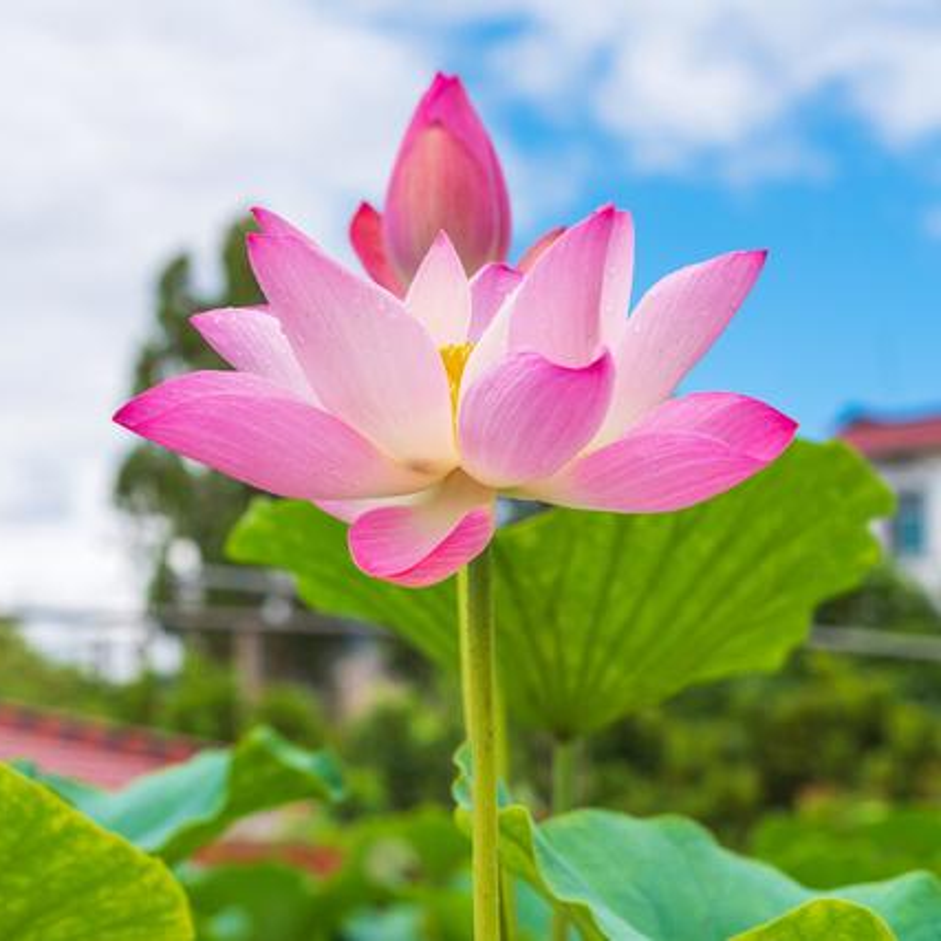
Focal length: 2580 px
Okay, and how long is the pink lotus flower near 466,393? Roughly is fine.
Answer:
Around 9in.
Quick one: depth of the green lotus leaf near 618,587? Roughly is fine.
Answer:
Around 48in.
